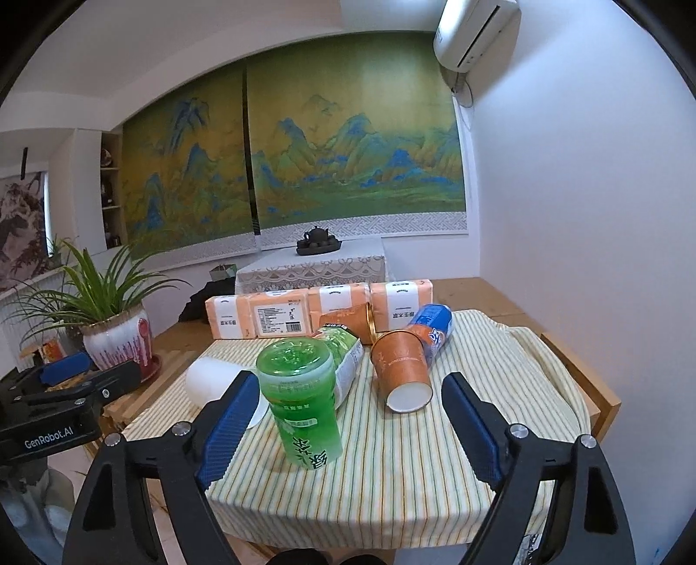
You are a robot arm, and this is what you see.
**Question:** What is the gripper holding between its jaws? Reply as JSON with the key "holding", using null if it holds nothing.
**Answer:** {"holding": null}

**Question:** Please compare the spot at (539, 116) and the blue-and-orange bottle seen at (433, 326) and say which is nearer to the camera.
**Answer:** blue-and-orange bottle seen at (433, 326)

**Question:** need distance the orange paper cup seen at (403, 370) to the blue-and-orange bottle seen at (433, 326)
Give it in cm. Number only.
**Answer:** 11.3

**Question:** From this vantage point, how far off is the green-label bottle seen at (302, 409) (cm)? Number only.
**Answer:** 19.8

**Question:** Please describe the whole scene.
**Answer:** A table with a striped cloth stands in a white-walled room, with drink containers, paper cups and a row of orange and white packs on it. Behind it, blinds printed with a blue and green mountain landscape cover the window, and a potted plant stands to the left. The open jaws of a black gripper with blue pads are in the foreground.

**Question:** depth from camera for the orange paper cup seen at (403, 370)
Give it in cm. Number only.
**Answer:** 28.1

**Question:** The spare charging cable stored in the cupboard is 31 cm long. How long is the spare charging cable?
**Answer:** The spare charging cable is 31 cm long.

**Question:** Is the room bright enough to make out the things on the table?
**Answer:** Yes, the room is well lit and the things on the table are easy to see.

